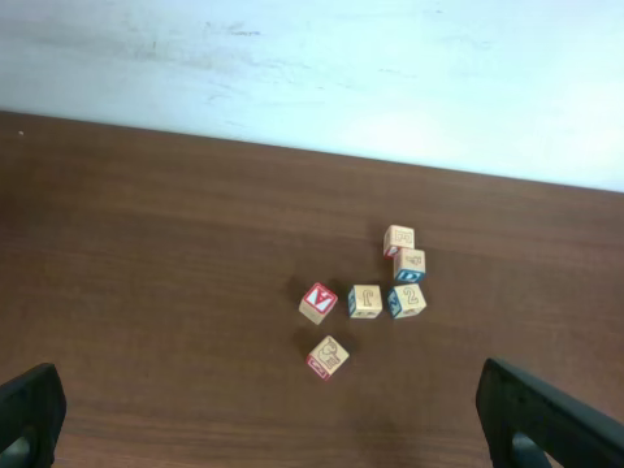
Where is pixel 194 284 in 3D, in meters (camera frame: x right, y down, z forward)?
(-0.141, 0.060, 0.493)

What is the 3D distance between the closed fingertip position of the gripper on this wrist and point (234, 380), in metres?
0.374

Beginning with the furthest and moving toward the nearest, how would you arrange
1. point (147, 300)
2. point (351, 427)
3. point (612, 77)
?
point (612, 77)
point (147, 300)
point (351, 427)

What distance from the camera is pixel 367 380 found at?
46.8 centimetres

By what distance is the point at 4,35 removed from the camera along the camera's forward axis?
49.9cm

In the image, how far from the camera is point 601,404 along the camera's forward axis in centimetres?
50.3

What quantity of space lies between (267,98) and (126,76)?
0.191 m

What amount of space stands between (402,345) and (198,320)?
0.237 m

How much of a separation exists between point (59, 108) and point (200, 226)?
0.978 feet

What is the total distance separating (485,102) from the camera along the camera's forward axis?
569 mm

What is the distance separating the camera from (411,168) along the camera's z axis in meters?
0.660

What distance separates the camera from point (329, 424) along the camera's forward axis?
43.6 centimetres

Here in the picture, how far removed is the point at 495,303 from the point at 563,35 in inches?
12.51

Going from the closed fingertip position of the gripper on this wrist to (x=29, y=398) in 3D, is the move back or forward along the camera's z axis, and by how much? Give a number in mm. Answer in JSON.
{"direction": "back", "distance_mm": 18}

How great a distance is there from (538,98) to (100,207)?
0.581 meters

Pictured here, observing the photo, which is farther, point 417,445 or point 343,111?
point 343,111

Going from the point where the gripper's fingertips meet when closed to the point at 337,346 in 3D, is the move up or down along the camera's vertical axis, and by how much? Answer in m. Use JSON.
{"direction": "down", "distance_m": 0.085}

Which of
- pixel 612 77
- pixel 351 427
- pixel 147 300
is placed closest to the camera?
pixel 351 427

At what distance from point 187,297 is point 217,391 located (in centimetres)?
11.5

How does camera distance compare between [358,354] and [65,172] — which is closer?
[358,354]

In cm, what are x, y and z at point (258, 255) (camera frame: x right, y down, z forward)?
(-6.9, 2.7, 53.0)

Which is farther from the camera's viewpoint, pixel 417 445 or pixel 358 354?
pixel 358 354

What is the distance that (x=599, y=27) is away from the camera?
485 mm

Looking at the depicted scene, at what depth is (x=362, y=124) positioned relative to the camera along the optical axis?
1.996ft

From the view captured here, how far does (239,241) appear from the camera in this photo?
1.762 feet

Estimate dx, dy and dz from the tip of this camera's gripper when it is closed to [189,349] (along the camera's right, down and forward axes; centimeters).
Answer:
(-12.5, 9.2, 35.6)

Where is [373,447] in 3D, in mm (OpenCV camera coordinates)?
(62, 217, 432)
